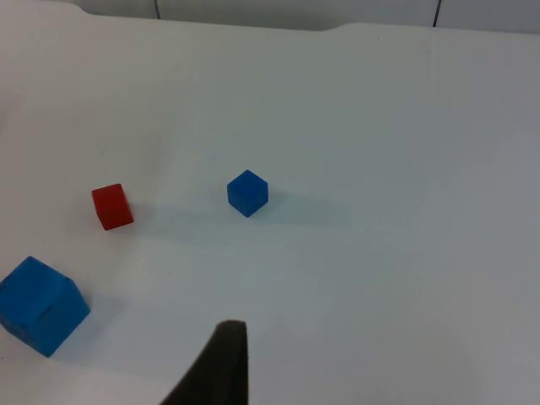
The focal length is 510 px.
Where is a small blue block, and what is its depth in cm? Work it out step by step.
Position in the image: (247, 192)
Opposite edges: (232, 205), (264, 179)
Apparent span = sqrt((264 - 232)**2 + (205 - 179)**2) = 41 px
True span ~ 4.1 cm
Depth = focal length * true span / apparent span = 510 * 4.1 / 41 = 51.0 cm
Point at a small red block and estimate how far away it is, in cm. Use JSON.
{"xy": [112, 207], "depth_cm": 48.1}
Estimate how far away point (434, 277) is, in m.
0.452
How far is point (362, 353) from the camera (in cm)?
40.9
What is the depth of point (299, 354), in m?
0.410
